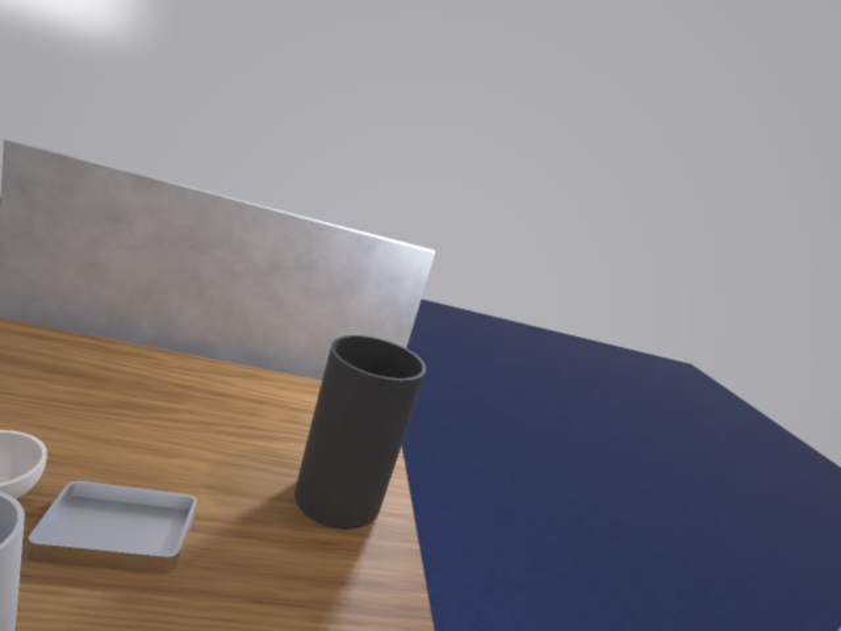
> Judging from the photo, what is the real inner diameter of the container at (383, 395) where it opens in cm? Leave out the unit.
12
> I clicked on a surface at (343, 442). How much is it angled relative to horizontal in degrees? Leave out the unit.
90
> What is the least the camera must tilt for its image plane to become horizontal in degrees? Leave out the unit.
73
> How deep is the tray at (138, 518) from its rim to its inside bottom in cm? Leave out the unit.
2
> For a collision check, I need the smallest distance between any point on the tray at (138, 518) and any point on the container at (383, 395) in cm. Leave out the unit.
13
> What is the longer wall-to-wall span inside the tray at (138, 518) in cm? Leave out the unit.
13
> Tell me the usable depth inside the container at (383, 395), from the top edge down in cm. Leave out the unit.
22
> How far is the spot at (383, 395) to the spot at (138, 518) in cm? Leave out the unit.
31
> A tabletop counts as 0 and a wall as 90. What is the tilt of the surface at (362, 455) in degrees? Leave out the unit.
90
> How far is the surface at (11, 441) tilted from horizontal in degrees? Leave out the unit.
84
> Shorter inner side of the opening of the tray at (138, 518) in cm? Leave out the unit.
9
